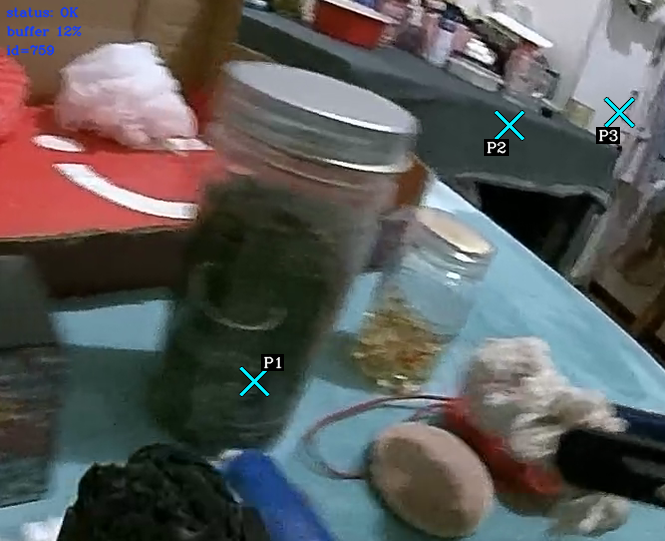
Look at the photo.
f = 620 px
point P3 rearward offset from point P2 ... 0.69 meters
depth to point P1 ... 0.19 meters
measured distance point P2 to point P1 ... 1.20 meters
